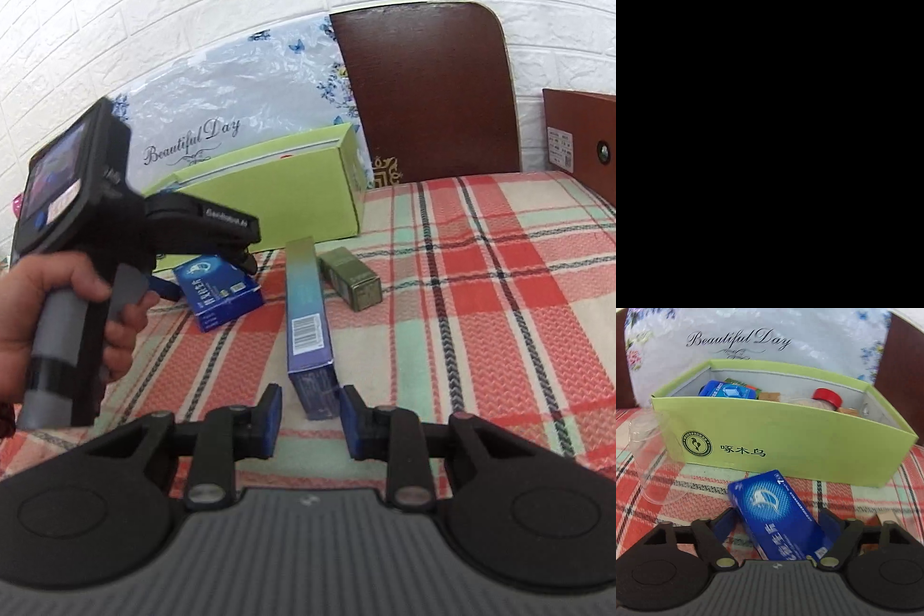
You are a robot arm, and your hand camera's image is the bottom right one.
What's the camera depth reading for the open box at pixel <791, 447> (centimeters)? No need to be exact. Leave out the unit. 16
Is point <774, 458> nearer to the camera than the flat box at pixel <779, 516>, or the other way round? flat box at pixel <779, 516>
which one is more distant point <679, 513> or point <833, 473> point <833, 473>
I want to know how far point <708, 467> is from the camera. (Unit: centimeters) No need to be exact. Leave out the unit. 19
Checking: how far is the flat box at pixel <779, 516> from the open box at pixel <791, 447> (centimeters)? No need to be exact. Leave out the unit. 6
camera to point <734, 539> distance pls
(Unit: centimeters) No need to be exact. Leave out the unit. 14
